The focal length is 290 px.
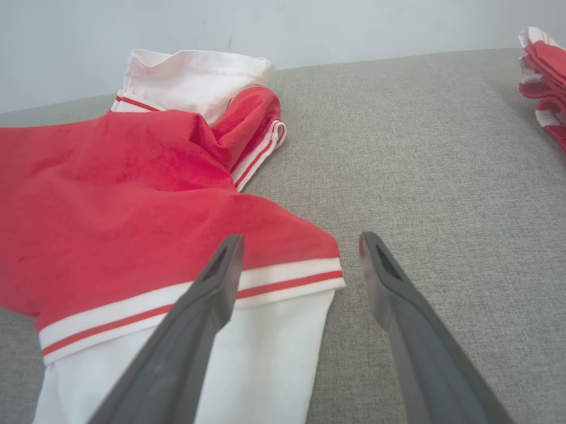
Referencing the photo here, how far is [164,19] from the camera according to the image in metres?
0.50

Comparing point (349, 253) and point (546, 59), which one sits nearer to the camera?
point (349, 253)

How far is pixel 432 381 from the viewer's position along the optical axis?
56 millimetres

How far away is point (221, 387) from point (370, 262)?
3.72 inches

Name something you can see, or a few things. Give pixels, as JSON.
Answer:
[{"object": "striped band", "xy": [162, 308]}]

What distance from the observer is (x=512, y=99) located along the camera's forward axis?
0.25 m

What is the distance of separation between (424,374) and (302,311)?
91 millimetres

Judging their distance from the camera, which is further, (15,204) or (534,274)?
(15,204)

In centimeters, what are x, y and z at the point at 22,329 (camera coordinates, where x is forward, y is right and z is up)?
(17.4, -15.4, -7.0)

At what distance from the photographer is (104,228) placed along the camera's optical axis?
0.17 m

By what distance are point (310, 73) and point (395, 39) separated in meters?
0.25

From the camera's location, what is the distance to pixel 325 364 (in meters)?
0.13

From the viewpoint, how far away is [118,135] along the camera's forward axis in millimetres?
218

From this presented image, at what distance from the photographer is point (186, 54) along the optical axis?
25.4cm

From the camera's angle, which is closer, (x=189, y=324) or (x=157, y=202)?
(x=189, y=324)

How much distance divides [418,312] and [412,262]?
3.69 inches

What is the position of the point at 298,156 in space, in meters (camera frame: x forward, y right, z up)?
(0.230, 0.013, 0.044)

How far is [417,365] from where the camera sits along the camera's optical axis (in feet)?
0.20
